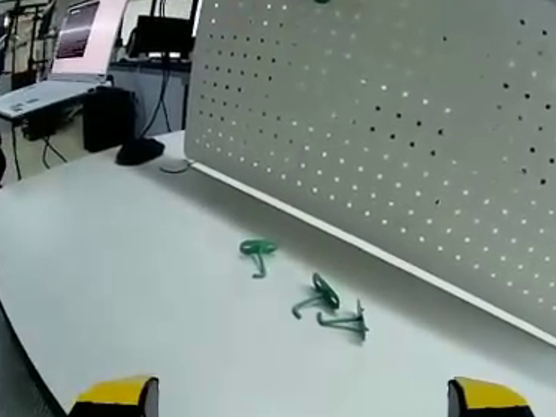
1. Report the depth value at the spot at pixel [295, 366].
a: 17 inches
b: 9 inches
b
2. Say the depth of the round white table at [175, 316].
a: 10 inches
b: 15 inches
a
3. How far is the spot at pixel [541, 223] from where the picture was taken?
a: 15 inches
b: 10 inches
c: 22 inches
b
4. depth from camera for the spot at pixel [301, 289]
a: 13 inches
b: 19 inches
c: 8 inches
a
